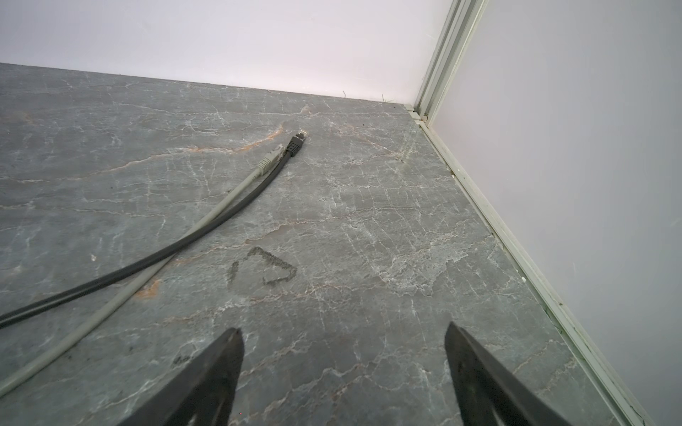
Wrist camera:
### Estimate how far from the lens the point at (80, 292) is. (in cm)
13.7

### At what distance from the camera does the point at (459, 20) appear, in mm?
376

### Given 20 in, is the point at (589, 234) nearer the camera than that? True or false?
true

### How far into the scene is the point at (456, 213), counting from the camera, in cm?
26.8

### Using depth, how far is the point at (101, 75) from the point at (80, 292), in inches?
12.8

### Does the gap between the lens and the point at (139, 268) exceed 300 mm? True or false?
false

